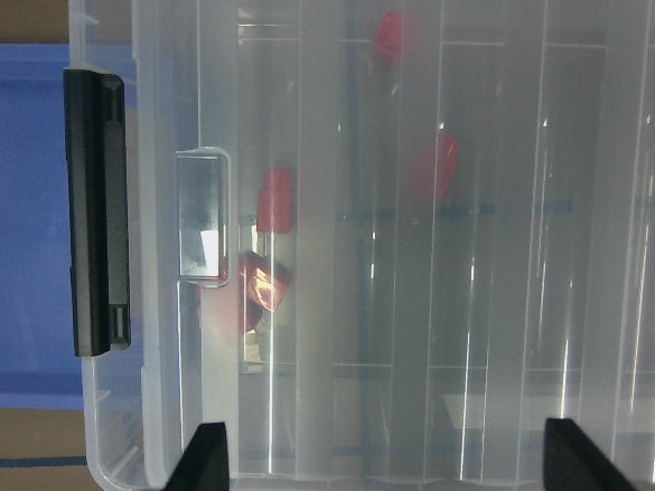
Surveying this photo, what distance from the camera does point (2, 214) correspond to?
1.634 feet

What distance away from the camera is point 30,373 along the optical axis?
516mm

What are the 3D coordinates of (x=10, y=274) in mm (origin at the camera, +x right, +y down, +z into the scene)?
(-303, 28, 505)

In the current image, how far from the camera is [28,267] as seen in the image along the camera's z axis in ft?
1.651

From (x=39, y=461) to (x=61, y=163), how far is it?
0.980 feet

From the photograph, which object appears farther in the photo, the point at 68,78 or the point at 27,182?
the point at 27,182

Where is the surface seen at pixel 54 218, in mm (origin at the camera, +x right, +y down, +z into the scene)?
(-257, -25, 497)

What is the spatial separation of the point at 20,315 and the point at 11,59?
0.238m

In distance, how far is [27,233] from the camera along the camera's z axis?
0.499 meters

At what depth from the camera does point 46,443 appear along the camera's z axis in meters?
0.525

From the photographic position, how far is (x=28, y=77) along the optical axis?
48.1 centimetres

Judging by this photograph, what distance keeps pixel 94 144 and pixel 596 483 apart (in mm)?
305

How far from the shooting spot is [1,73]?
1.573 ft

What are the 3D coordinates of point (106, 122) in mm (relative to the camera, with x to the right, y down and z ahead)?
(-132, -74, 315)

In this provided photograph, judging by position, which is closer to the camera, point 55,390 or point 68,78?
point 68,78

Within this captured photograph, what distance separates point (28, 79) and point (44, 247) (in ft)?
0.509

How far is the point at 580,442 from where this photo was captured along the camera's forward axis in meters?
0.125

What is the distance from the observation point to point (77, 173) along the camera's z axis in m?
0.315

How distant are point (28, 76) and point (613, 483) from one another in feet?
1.771

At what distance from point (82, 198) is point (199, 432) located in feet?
0.745
